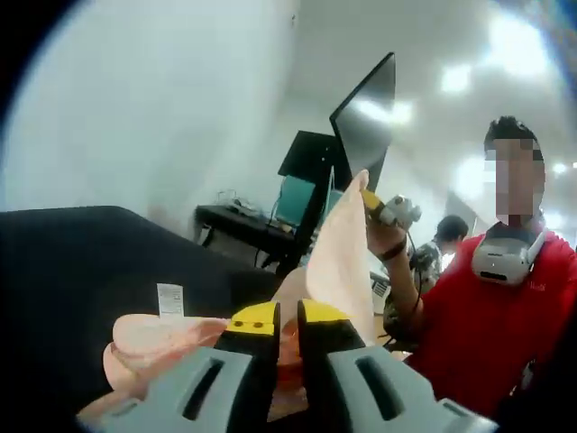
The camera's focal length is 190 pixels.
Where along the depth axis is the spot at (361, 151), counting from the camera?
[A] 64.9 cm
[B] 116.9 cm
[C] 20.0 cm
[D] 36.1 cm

[A]

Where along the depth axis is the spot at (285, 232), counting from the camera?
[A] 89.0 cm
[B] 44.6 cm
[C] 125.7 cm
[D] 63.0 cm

[C]

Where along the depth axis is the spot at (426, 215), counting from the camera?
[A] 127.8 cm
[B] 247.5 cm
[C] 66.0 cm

[B]

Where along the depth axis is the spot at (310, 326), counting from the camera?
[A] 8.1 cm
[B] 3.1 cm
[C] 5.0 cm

[A]

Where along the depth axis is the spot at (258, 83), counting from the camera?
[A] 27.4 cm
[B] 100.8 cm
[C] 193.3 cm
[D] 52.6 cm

[B]

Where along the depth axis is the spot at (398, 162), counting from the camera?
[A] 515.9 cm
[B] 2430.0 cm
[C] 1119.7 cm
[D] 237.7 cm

[D]

